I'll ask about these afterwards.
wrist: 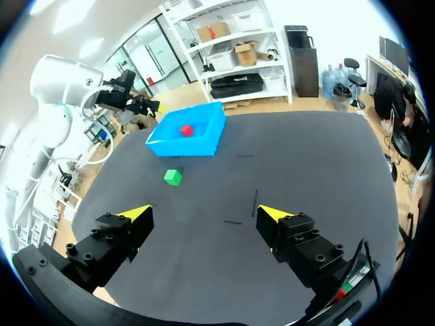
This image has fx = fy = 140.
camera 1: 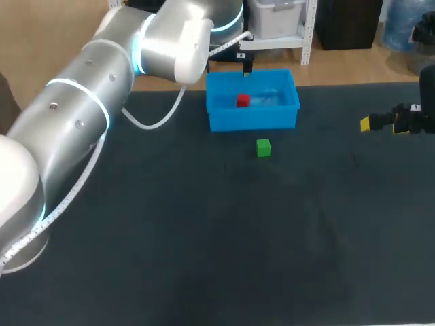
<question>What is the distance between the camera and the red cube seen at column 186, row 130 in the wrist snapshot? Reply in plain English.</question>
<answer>It's about 46.1 centimeters away.</answer>
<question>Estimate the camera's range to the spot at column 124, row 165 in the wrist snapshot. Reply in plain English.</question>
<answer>It's 54.7 centimeters away.</answer>
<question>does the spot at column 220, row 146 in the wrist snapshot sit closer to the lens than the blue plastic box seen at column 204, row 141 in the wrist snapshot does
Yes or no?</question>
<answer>no</answer>
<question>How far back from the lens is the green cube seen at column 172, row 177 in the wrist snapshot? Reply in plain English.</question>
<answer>About 35.0 centimeters.</answer>
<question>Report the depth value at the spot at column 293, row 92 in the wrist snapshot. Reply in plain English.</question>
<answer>163.8 centimeters, roughly.</answer>
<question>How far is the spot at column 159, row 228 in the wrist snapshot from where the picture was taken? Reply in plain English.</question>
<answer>29.7 centimeters, roughly.</answer>
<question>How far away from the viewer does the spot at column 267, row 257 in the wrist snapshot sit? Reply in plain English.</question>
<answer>Looks like 18.4 centimeters.</answer>
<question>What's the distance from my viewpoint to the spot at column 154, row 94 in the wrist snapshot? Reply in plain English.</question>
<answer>It's 391.6 centimeters away.</answer>
